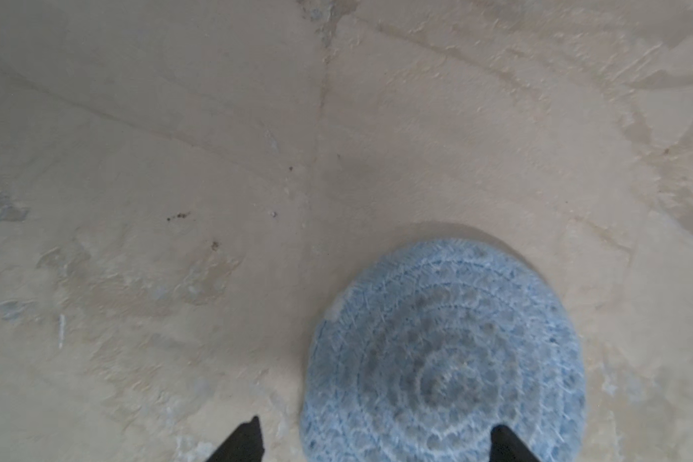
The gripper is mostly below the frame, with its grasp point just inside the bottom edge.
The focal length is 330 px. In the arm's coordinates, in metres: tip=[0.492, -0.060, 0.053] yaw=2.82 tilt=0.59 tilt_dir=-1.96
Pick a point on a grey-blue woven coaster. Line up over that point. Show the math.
Grey-blue woven coaster: pixel (443, 394)
Where the gripper would land: (367, 414)
Error right in the picture ≈ 0.028 m
Error up in the picture ≈ 0.006 m
Picture right, in the arm's axes = (cos(yaw), sin(yaw)) = (cos(2.82), sin(2.82)) = (-0.949, 0.316)
Picture up, in the arm's axes = (-sin(yaw), cos(yaw)) = (-0.316, -0.949)
Move = error right · picture right + error up · picture up = 0.028 · (-0.949, 0.316) + 0.006 · (-0.316, -0.949) = (-0.028, 0.003) m
Goal = tip + move = (0.492, -0.060) + (-0.028, 0.003) = (0.464, -0.057) m
Distance to move = √((-0.028)² + 0.003²) = 0.028 m
Lined up already (within 0.02 m)? 0.028 ≥ 0.02, so no
